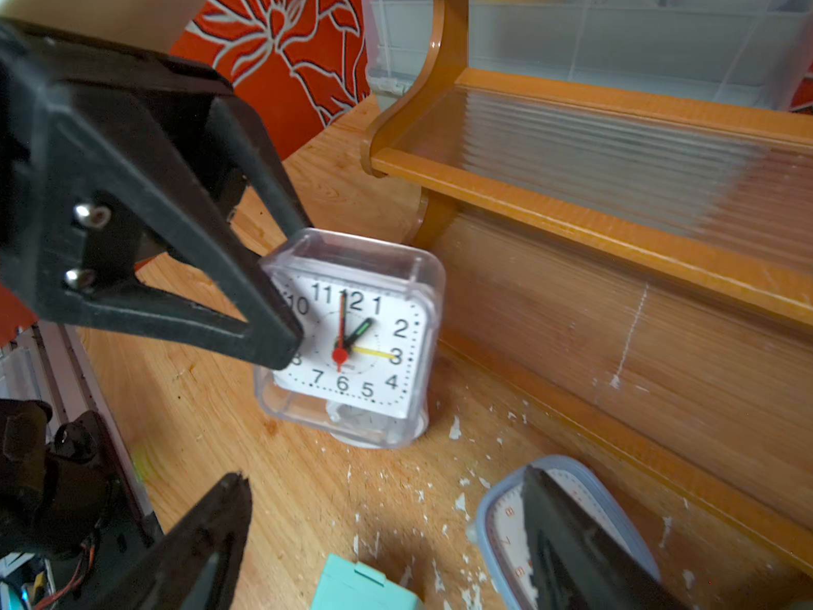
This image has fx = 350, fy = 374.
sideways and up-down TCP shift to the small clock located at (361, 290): Left: 0.01 m, up: 0.04 m
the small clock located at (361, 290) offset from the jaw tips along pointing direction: 0.03 m
